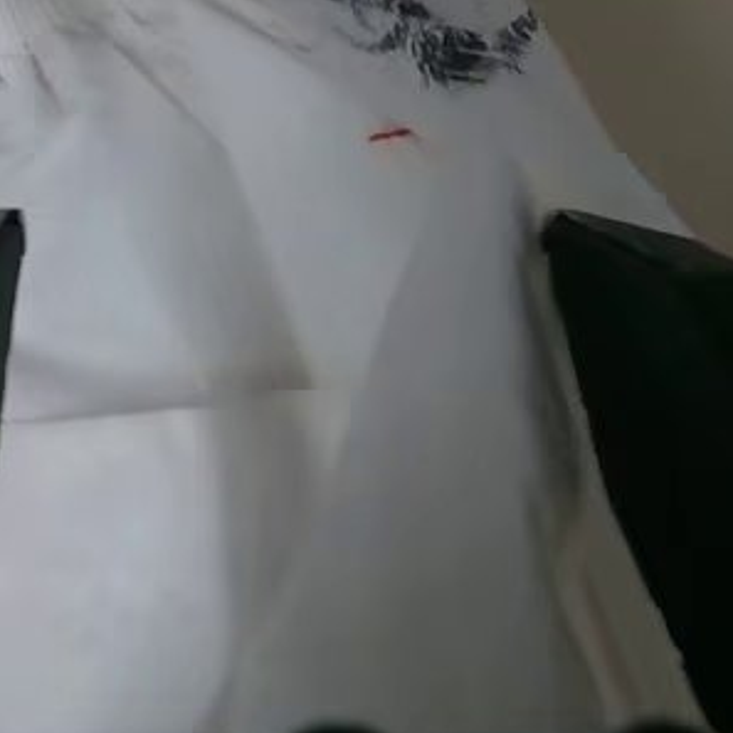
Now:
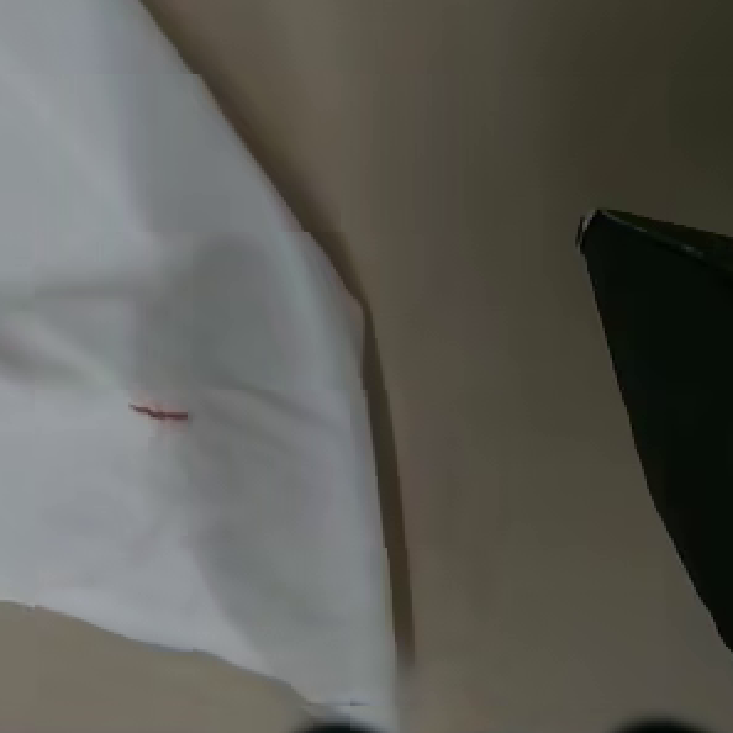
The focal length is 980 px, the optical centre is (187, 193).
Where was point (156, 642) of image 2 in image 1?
out of view
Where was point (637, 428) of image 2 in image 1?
on the gripper
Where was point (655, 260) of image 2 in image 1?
on the gripper
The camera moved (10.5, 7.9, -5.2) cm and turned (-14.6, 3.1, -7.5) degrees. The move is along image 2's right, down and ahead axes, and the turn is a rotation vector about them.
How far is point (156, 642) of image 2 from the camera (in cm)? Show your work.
In image 1: out of view, so can't triangulate
Depth: about 15.4 cm
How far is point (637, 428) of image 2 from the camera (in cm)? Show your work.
In image 1: it moves with the camera, so can't triangulate
Depth: about 9.1 cm
